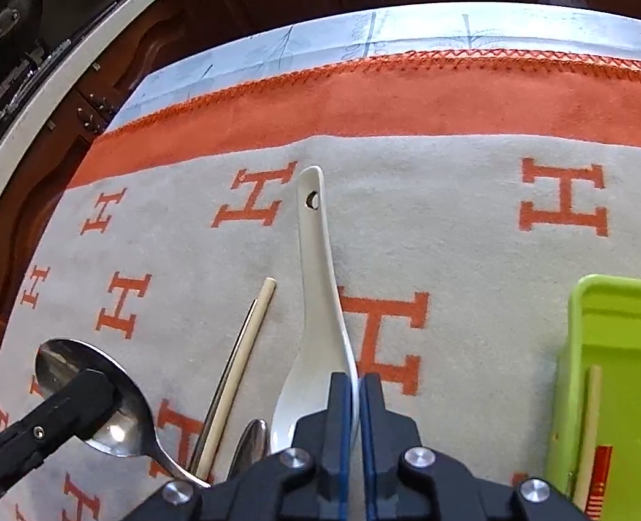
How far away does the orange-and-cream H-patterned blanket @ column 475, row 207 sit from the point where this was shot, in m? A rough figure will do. 0.17 m.
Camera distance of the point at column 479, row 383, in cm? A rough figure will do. 13 cm.
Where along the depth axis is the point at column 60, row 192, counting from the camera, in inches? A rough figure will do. 18 in.
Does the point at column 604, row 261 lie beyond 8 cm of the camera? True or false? True.
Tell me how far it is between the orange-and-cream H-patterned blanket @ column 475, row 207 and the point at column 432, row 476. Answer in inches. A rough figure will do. 5 in.
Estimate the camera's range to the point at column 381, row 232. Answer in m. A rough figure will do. 0.18 m.
